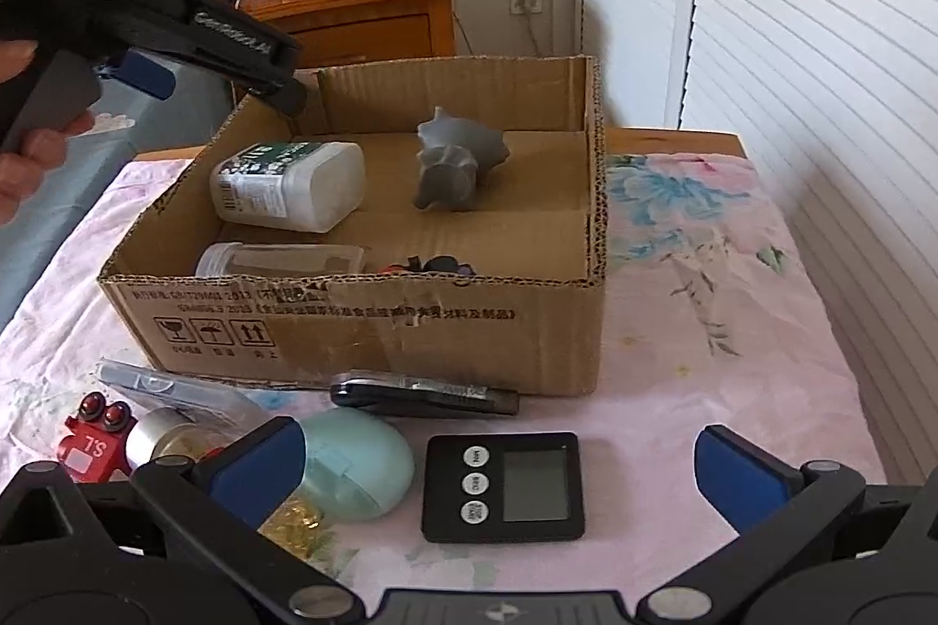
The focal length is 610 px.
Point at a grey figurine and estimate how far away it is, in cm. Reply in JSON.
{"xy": [456, 155], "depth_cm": 35.0}
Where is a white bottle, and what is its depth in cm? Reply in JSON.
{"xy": [302, 184], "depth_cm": 33.1}
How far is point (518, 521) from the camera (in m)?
0.239
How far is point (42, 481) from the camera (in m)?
0.069
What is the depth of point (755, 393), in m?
0.280
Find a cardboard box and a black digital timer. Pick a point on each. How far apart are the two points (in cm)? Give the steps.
Cardboard box: at (520, 328), depth ≈ 25.3 cm
Black digital timer: at (488, 486), depth ≈ 25.1 cm
Difference in the image plane ≈ 7.0 cm
Depth difference = 25.3 - 25.1 = 0.2 cm
Total distance = √(difference in the image plane² + depth difference²) = √(7.0² + 0.2²) = 7.0 cm
